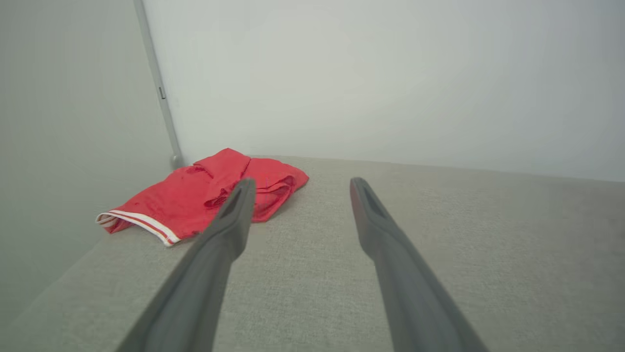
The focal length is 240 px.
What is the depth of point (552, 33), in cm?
50.3
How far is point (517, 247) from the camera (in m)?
0.276
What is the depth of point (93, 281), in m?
0.259
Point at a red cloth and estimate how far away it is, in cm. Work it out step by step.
Position in the image: (172, 209)
Edges: (97, 223), (301, 170)
Size in the image = √((301 - 97)² + (223 - 170)²) = 211 px
Real size ≈ 31.1 cm
Distance = focal length · real size / size in the image = 240 · 31.1 / 211 = 35.4 cm
